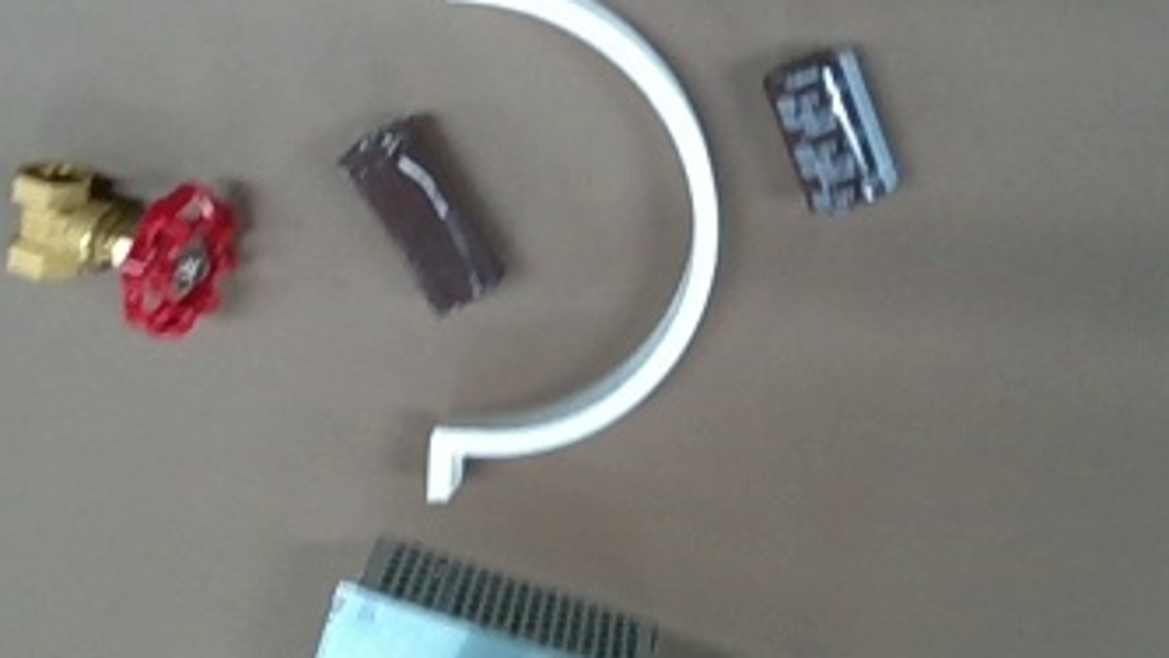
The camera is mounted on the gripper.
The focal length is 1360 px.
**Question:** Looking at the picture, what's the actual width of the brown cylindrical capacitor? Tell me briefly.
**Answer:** About 27 millimeters, judging by the image.

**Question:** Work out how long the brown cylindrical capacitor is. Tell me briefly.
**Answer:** Roughly 64 millimeters.

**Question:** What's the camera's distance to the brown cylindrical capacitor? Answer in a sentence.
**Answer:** The camera is 438 millimeters from the brown cylindrical capacitor.

